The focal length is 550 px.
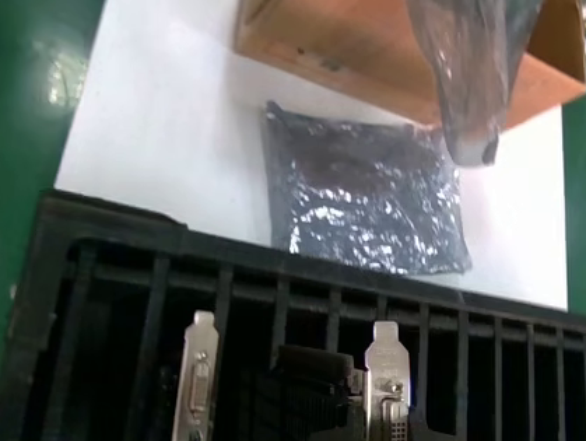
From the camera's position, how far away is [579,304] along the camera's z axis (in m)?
1.773

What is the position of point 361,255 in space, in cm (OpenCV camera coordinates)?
(6.6, 3.3, 52.1)

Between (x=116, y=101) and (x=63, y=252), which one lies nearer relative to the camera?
(x=63, y=252)

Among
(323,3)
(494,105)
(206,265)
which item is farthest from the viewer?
(323,3)

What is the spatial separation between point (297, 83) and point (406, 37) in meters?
0.129

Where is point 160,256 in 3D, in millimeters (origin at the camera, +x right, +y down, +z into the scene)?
(-74, 21, 319)

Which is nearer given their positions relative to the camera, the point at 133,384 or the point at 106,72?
the point at 133,384

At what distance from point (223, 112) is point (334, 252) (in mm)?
164

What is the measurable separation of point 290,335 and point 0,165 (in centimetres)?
82.2

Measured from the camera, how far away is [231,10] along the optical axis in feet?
1.780

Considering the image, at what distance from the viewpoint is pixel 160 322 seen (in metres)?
0.327

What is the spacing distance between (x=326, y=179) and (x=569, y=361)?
11.22 inches

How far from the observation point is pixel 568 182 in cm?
187.2

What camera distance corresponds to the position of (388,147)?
57.3cm

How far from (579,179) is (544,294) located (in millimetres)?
1480

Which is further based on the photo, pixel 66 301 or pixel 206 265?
pixel 206 265

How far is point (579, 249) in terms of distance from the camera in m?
1.827

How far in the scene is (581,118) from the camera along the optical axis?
1.990 metres

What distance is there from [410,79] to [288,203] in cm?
17.5

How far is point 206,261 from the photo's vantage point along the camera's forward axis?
332mm

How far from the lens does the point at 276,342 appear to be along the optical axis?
0.354 metres

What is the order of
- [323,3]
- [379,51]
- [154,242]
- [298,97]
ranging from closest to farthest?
[154,242]
[323,3]
[379,51]
[298,97]

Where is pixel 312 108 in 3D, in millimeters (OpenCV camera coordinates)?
(21, -113, 557)
